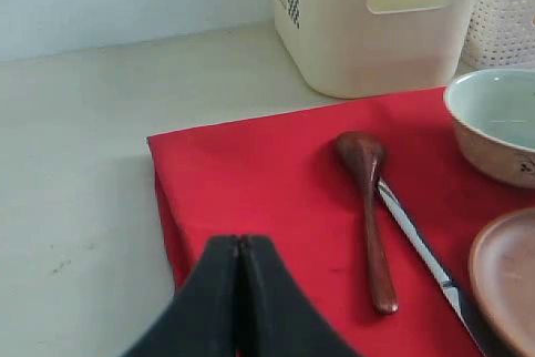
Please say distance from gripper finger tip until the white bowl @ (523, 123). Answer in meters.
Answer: Approx. 0.413 metres.
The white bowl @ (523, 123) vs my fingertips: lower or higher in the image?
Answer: Higher.
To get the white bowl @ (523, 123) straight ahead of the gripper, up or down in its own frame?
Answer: Down.
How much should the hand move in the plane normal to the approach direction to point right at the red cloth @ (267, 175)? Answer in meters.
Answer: Right 0.022 metres, down 0.112 metres.
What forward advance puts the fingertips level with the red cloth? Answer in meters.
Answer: Approx. 0.287 metres.
